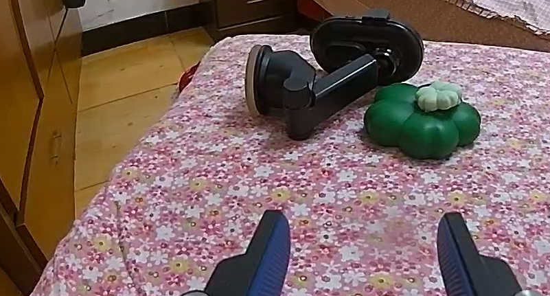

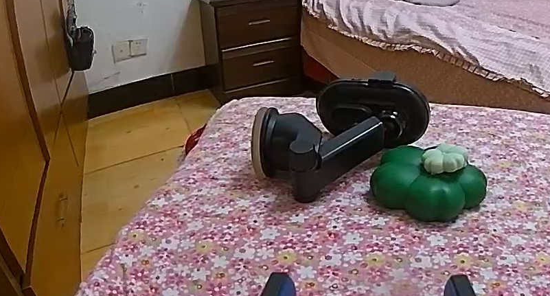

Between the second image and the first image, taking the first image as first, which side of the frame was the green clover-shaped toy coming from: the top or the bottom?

the top

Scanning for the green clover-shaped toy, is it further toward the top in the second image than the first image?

no

